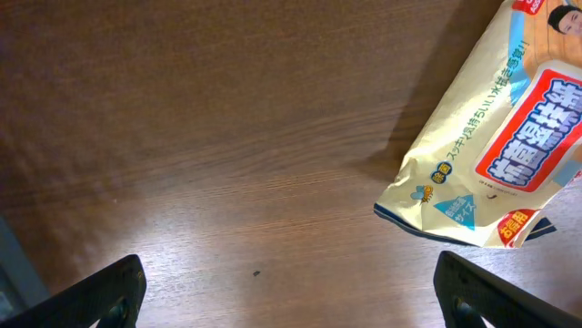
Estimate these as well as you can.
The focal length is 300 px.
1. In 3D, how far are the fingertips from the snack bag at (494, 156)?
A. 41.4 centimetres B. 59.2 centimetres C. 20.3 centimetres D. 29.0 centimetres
C.
